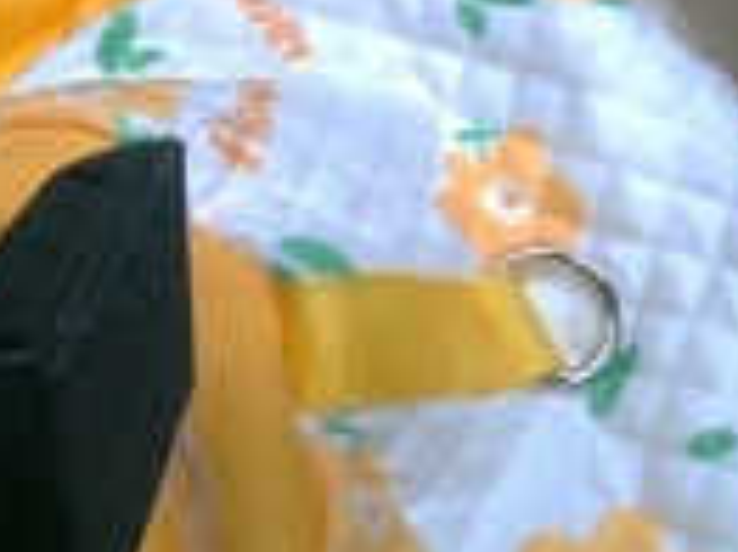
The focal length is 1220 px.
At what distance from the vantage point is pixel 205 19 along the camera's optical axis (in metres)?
0.217

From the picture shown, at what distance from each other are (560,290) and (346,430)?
0.055 metres

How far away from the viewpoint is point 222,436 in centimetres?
16.7

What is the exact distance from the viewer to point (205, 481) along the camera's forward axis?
0.549 ft

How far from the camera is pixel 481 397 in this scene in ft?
0.633

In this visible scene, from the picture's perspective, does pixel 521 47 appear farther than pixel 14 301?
Yes

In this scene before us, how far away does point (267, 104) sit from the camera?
0.195 meters

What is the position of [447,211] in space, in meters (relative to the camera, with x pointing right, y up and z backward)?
(0.014, 0.011, -0.209)

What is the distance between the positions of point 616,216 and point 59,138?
93 mm

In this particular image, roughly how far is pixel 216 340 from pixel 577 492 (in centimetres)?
6.3

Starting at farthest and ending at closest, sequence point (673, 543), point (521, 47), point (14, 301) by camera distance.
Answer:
point (521, 47)
point (673, 543)
point (14, 301)

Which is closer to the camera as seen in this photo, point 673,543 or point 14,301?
point 14,301

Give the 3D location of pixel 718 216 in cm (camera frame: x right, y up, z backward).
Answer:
(5.9, 1.0, -20.5)

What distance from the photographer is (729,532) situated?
184 millimetres

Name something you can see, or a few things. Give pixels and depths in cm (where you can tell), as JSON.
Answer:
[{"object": "yellow strap", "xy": [397, 335], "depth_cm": 18.3}, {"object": "small metal ring", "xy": [571, 312]}]

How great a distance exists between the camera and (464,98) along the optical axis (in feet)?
0.722

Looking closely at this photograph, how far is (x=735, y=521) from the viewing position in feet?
0.605

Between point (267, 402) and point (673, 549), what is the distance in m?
0.066
